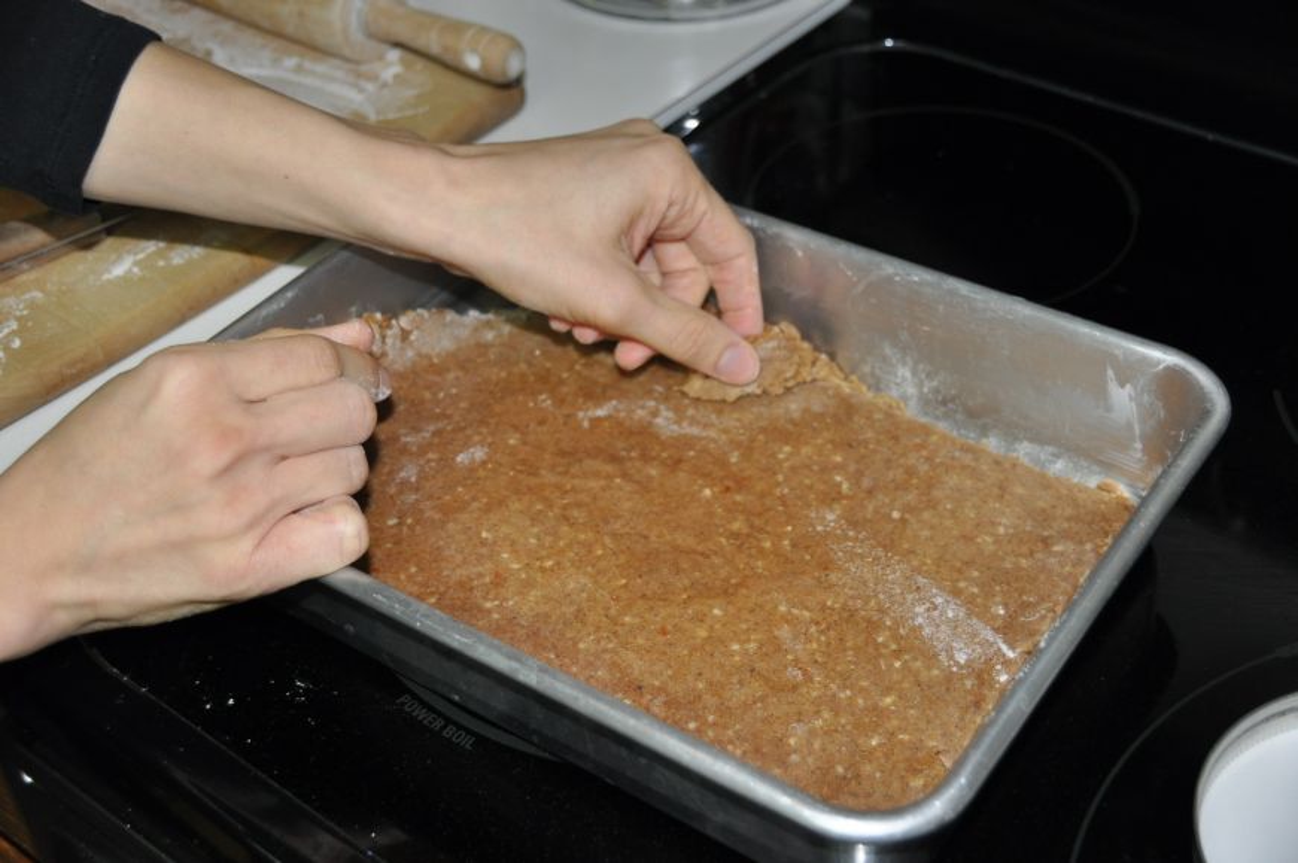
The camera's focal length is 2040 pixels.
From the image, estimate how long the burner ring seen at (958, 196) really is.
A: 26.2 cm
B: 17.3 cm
B
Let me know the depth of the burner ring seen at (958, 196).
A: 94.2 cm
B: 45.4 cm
A
